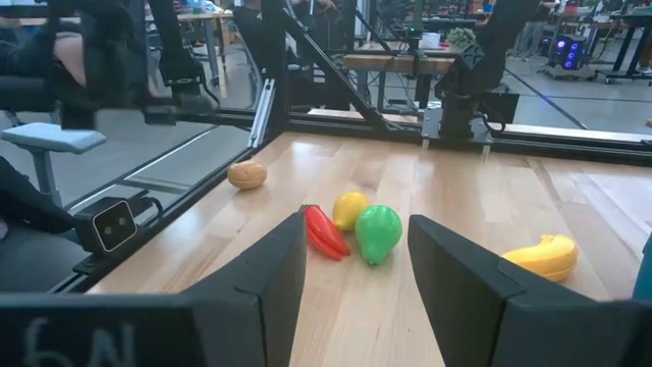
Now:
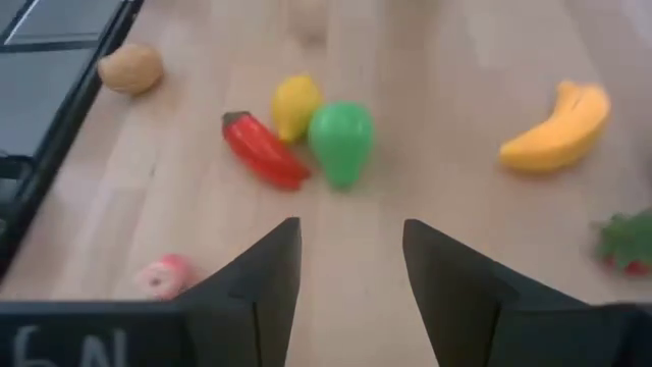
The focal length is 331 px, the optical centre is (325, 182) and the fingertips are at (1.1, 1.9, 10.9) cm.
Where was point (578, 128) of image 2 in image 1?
[552, 252]
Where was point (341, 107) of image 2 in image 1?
[382, 209]
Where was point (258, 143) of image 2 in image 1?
[320, 223]
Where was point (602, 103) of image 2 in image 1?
[570, 242]
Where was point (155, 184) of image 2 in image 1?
[238, 237]
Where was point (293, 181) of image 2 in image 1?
[337, 254]
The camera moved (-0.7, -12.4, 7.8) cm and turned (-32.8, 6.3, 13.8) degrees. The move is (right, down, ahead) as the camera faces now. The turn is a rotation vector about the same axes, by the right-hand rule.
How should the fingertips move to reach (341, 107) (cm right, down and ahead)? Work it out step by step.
Same point in image 1: (382, 209)
Lens distortion: small
Corrected for the turn = (382, 209) rotated by (32.8, -6.3, -13.8) degrees = (330, -5)
Parallax in y = -5 - 107 = -112 px
Pixels from centre = -5 - 182 = -187 px
Depth = (focal length * move down - pixels from centre * move ahead) / parallax = (331 * (-12.4) - (-187) * 7.8) / (-112) = (-4104.4 - (-1458.6)) / (-112) = -2645.8 / (-112) = 23.6 cm
Right of the camera = (x - centre x) * depth / focal length = (341 - 325) * 23.6 / 331 = 1.1 cm
Down from the camera = (y - centre y) * depth / focal length = (107 - 182) * 23.6 / 331 = -5.3 cm
From the fingertips = (right, down, depth) - fingertips = (1.1, -5.3, 23.6) - (1.1, 1.9, 10.9) = (0.0, -7.2, 12.7) cm
Between the fingers? no
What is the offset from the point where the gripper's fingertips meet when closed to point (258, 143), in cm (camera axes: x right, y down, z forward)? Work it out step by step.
Same point in image 1: (320, 223)
Lens distortion: small
Corrected for the turn = (320, 223) rotated by (32.8, -6.3, -13.8) degrees = (266, 29)
Parallax in y = 29 - 143 = -114 px
Pixels from centre = 29 - 182 = -153 px
Depth = (focal length * move down - pixels from centre * move ahead) / parallax = (331 * (-12.4) - (-153) * 7.8) / (-114) = (-4104.4 - (-1193.4)) / (-114) = -2911 / (-114) = 25.5 cm
Right of the camera = (x - centre x) * depth / focal length = (258 - 325) * 25.5 / 331 = -5.2 cm
Down from the camera = (y - centre y) * depth / focal length = (143 - 182) * 25.5 / 331 = -3.0 cm
From the fingertips = (right, down, depth) - fingertips = (-5.2, -3.0, 25.5) - (1.1, 1.9, 10.9) = (-6.3, -4.9, 14.6) cm
Between the fingers? no
